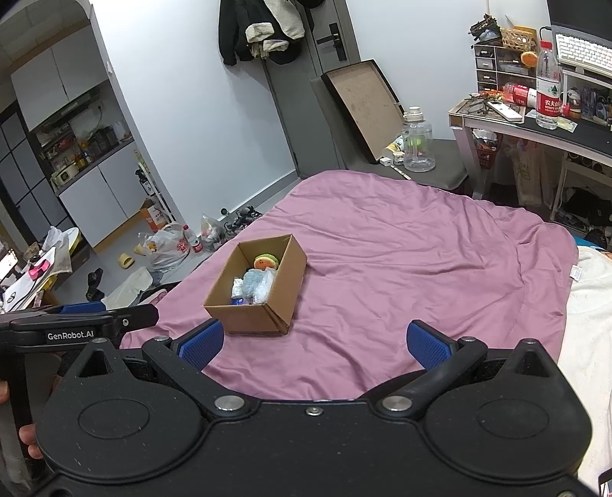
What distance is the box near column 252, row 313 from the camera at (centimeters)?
about 50.6 cm
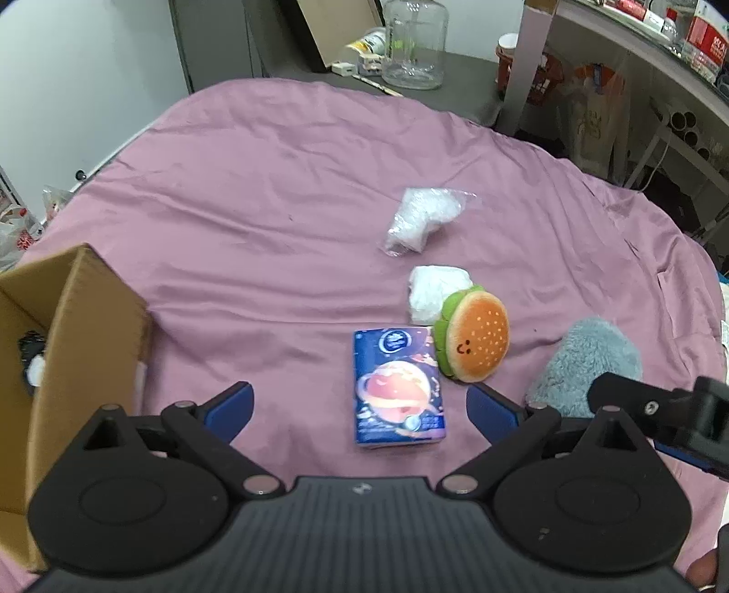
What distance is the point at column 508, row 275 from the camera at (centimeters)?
about 26.5 cm
